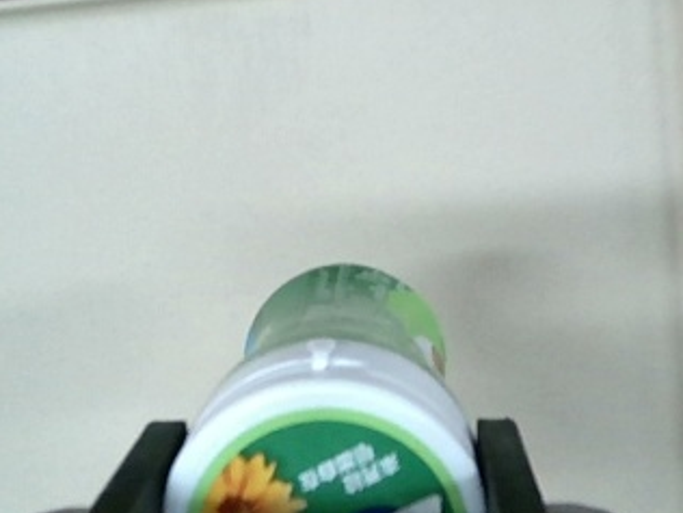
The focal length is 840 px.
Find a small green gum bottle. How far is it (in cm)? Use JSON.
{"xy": [329, 498], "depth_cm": 13.1}
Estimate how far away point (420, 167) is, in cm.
33.5
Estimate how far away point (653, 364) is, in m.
0.345
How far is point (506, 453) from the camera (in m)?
0.130
